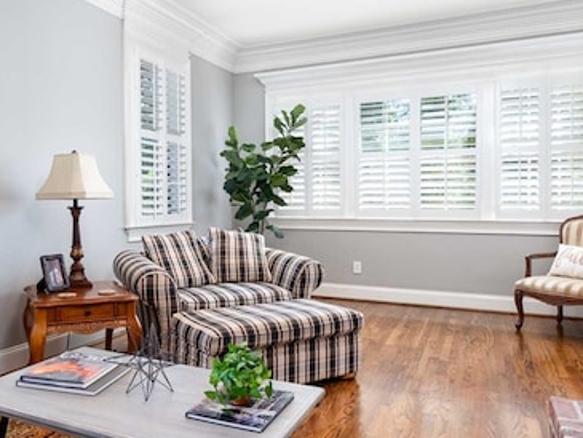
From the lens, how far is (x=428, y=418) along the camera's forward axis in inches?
108

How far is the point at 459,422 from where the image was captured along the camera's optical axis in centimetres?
269

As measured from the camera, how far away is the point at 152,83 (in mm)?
4350

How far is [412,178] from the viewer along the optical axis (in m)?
5.39

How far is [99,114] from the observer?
372cm

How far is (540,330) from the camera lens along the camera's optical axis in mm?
4609

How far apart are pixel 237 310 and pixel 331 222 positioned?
2.76 meters

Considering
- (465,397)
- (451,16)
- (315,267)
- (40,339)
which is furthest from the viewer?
(451,16)

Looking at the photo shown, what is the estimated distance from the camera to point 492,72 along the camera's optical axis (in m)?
5.12

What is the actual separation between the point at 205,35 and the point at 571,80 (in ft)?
10.8

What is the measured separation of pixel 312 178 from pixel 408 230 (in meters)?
1.13

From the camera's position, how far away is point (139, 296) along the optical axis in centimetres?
292

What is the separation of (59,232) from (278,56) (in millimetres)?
3282

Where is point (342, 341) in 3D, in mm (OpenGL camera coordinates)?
(284, -720, -3202)

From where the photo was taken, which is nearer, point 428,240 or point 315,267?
point 315,267

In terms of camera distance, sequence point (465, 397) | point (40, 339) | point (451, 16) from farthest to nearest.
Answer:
point (451, 16) > point (465, 397) > point (40, 339)

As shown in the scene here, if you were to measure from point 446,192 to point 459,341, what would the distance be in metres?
1.64

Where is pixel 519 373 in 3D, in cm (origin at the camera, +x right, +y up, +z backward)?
(137, -94, -349)

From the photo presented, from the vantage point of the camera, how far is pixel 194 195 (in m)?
5.07

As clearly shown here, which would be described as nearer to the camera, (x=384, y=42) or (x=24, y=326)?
(x=24, y=326)

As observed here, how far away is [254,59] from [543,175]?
3.04 m

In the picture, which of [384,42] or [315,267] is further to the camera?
[384,42]

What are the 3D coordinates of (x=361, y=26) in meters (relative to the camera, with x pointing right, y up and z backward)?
(0.65, 1.87, -5.21)
